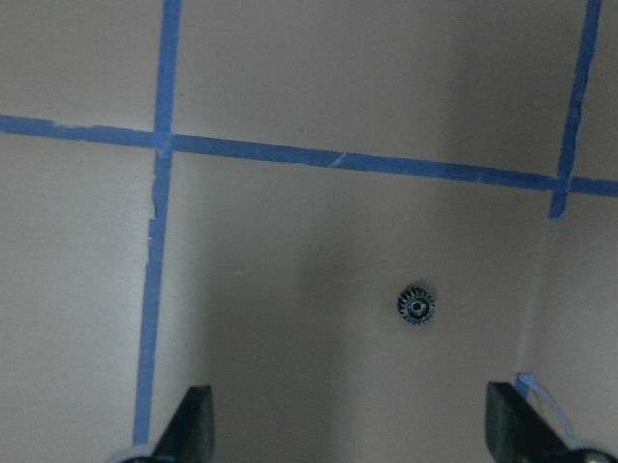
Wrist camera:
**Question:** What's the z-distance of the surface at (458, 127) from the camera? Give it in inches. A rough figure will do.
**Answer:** approx. 10in

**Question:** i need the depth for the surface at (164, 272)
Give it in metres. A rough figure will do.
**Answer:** approx. 0.26m

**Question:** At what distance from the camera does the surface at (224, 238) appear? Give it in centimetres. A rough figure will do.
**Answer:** approx. 26cm

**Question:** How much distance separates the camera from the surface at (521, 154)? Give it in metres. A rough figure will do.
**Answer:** approx. 0.26m

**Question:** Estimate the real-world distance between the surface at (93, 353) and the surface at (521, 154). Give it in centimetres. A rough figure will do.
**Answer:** approx. 28cm

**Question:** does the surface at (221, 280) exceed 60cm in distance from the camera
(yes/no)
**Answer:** no

